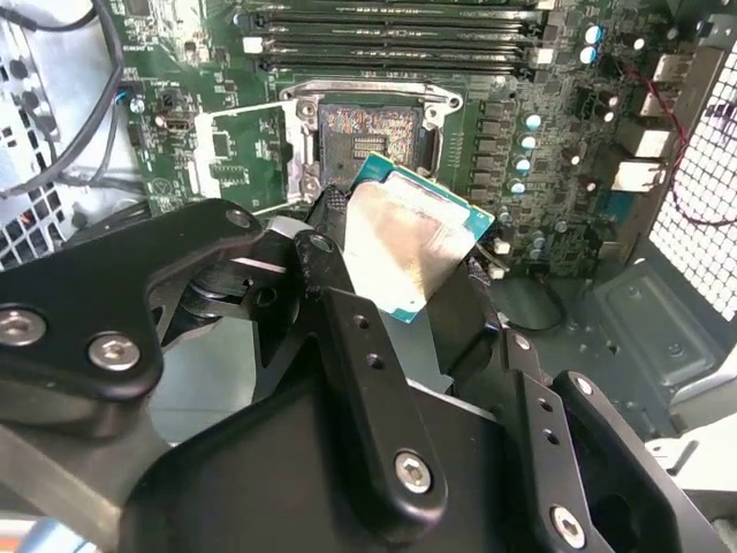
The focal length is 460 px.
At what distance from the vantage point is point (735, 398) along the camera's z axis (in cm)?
18.7

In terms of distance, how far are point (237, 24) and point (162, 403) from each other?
192mm

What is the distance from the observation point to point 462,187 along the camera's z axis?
286mm

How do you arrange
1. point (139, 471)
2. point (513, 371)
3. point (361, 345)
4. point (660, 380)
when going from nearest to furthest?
point (139, 471)
point (361, 345)
point (513, 371)
point (660, 380)

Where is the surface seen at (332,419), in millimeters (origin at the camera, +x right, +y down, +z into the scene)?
(-5, 23, 72)

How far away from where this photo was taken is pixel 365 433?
0.210ft

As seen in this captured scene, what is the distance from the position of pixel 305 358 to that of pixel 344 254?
61 mm

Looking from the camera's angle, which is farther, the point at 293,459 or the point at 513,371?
the point at 513,371

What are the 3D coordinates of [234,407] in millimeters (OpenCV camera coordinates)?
(-66, 67, 229)

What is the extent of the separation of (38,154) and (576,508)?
0.336m

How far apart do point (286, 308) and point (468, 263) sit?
6.7 centimetres

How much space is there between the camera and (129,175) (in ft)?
0.988

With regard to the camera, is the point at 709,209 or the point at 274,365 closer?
the point at 274,365

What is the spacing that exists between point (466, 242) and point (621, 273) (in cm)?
17.3

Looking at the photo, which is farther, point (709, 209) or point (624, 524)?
point (709, 209)

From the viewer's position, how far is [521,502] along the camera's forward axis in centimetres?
6.9

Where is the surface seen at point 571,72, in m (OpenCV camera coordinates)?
(0.112, -0.110, 0.246)

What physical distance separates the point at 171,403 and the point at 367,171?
0.167m

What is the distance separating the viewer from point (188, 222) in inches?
3.64

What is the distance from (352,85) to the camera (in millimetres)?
251

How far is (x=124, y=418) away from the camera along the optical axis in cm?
5.9

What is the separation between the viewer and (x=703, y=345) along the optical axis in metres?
0.206

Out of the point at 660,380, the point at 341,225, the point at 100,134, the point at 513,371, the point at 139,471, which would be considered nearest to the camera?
the point at 139,471
